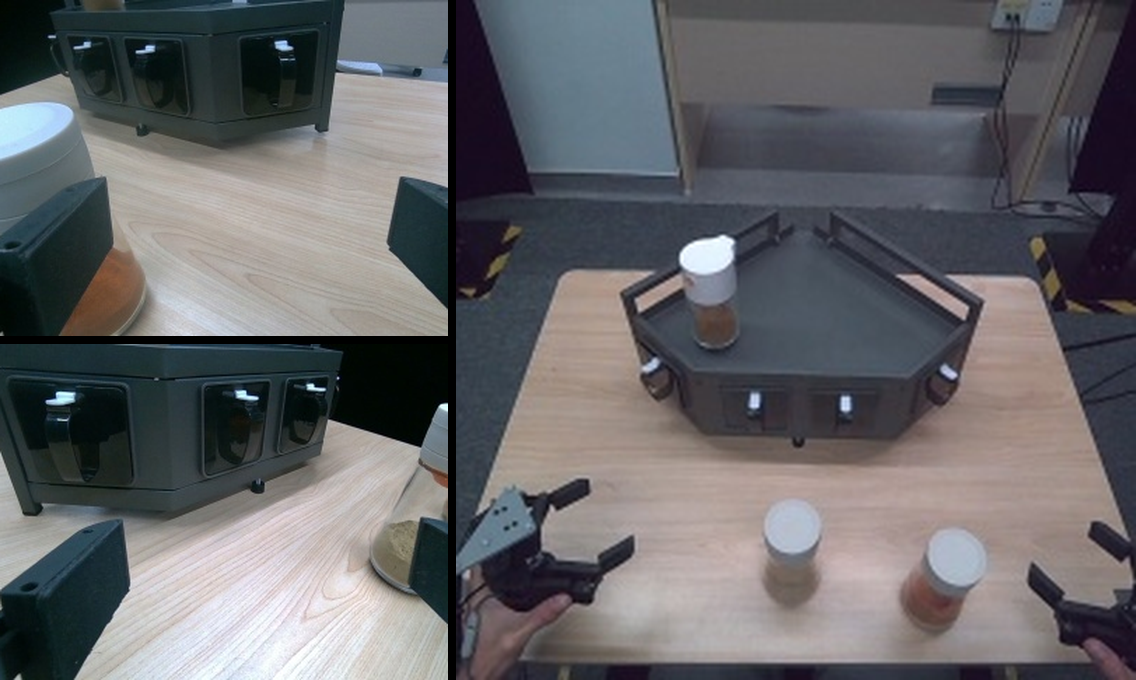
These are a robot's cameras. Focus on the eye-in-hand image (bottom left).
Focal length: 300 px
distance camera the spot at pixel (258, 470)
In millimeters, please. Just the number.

341

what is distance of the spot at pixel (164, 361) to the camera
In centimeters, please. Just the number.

21

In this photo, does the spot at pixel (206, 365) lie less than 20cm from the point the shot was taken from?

no

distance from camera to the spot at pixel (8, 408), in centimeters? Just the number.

23

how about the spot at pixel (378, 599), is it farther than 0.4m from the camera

no

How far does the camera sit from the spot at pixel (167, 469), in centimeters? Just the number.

26

